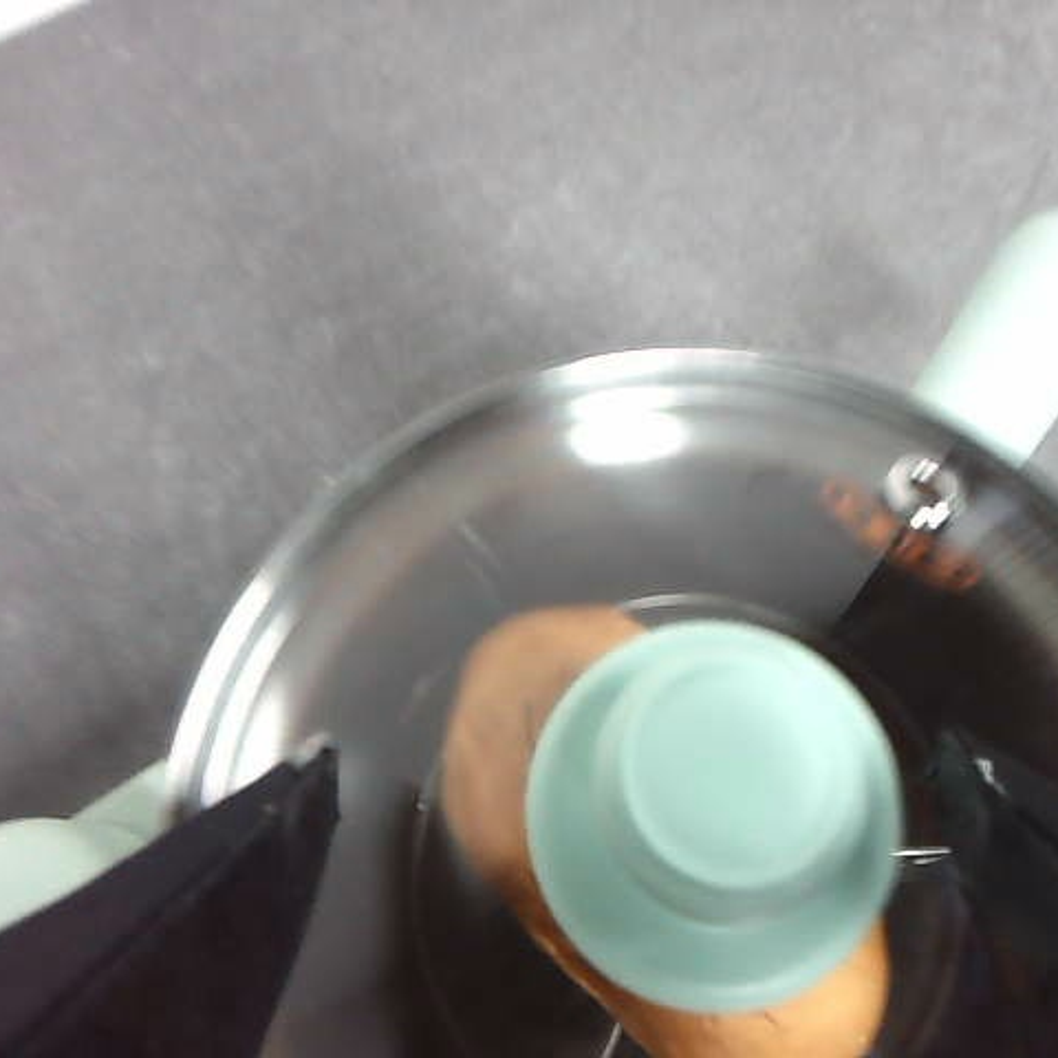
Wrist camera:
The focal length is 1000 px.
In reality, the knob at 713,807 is 5 centimetres wide.
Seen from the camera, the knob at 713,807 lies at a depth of 11 centimetres.
